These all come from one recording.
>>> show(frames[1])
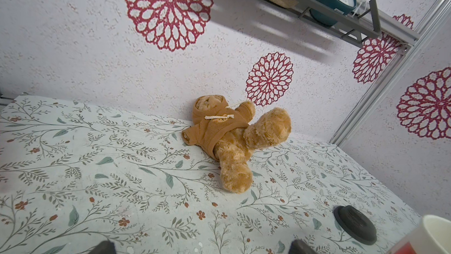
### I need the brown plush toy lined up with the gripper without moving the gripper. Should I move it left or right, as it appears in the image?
Left.

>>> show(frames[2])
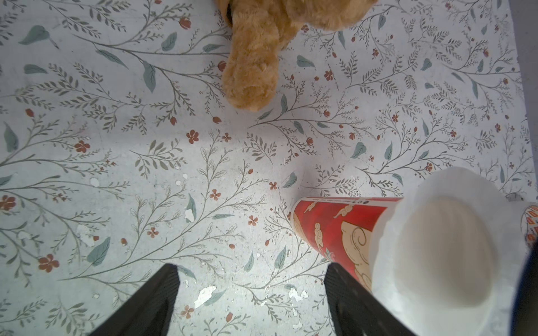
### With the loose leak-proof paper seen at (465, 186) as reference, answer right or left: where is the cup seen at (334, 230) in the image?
Left.

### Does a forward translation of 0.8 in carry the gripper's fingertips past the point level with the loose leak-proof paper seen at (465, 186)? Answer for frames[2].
Nope.

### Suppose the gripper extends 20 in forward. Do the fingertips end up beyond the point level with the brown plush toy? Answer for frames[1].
Yep.

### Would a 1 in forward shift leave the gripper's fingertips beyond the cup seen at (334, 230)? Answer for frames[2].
Nope.

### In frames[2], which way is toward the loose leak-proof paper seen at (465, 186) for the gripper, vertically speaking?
Up.

